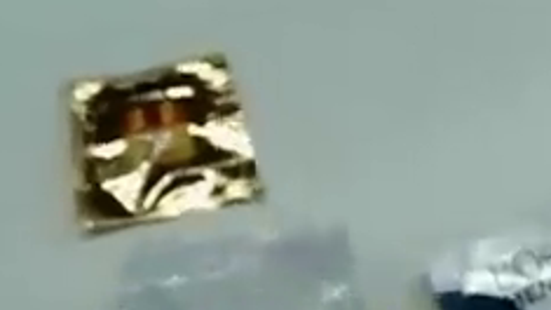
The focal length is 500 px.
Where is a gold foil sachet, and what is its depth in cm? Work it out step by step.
Position in the image: (162, 144)
Edges: (75, 159), (245, 126)
Size in the image = √((245 - 75)² + (159 - 126)²) = 173 px
Real size ≈ 6.2 cm
Distance = focal length × real size / size in the image = 500 × 6.2 / 173 = 17.9 cm
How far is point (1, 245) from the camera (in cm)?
15.1
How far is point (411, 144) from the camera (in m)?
0.18
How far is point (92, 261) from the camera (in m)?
0.15
